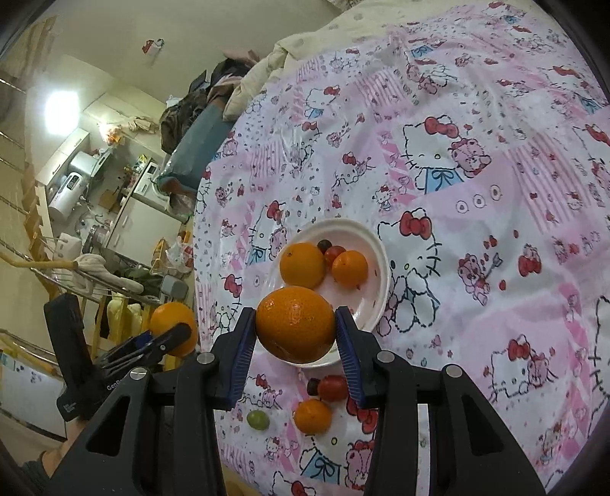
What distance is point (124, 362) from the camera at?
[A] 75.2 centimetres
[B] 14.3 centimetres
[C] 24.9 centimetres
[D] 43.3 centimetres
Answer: [B] 14.3 centimetres
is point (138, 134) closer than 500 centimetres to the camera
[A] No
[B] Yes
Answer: [B] Yes
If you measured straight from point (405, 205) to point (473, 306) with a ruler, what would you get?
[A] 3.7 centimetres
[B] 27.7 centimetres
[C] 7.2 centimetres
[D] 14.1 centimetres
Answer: [D] 14.1 centimetres
